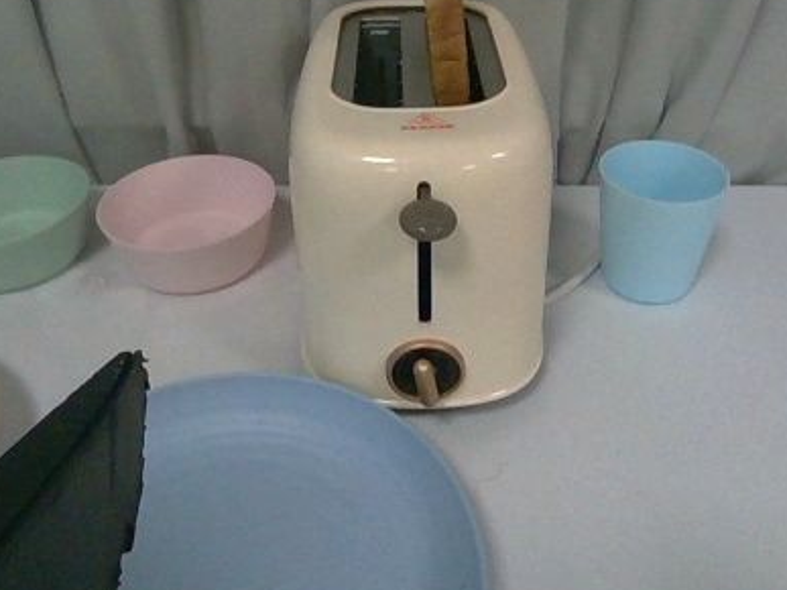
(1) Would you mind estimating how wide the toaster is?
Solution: About 12.3 centimetres
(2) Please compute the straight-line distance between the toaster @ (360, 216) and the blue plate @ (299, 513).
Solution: About 14.3 centimetres
